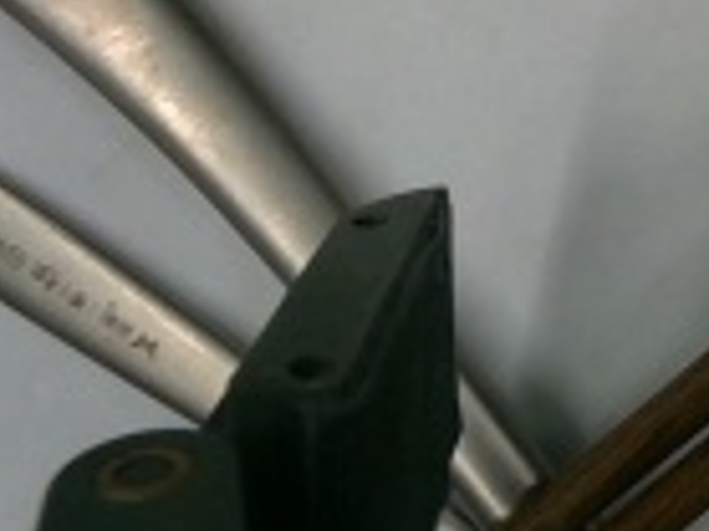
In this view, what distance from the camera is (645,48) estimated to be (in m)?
0.129

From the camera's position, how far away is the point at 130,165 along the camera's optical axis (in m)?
0.150

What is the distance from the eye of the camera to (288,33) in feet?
0.464

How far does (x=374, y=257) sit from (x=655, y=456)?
0.171 feet

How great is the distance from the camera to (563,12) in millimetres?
131

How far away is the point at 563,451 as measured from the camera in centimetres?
13.8

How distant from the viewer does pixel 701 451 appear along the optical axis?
0.403 ft

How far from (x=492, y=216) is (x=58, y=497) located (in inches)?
3.05

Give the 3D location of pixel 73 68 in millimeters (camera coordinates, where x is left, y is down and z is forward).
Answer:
(34, -25, 150)

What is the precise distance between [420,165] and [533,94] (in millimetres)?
17

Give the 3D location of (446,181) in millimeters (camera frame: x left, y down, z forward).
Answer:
(-12, -10, 138)

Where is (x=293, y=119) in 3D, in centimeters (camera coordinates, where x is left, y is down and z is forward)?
(0.7, -1.8, 14.2)

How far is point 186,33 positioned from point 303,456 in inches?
3.22

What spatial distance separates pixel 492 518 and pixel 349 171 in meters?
0.046

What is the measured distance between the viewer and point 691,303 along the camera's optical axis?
13.1 cm

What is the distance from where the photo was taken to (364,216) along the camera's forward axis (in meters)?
0.098

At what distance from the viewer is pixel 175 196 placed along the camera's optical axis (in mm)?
149
